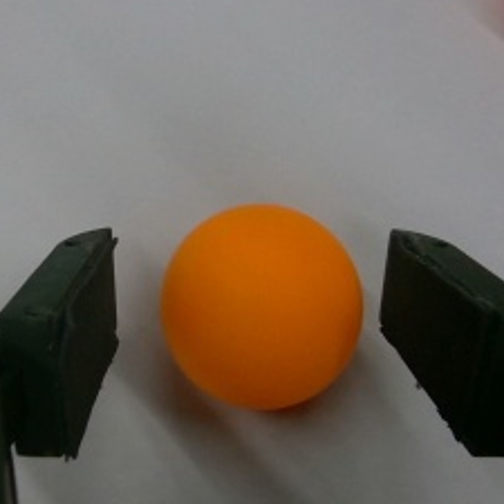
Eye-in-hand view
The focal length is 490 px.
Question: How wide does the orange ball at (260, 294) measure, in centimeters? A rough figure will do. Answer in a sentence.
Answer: From the image, the width of the orange ball at (260, 294) is estimated at 4 centimeters.

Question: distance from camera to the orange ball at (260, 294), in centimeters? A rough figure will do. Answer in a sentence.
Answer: The camera is separated from the orange ball at (260, 294) by 8 centimeters.

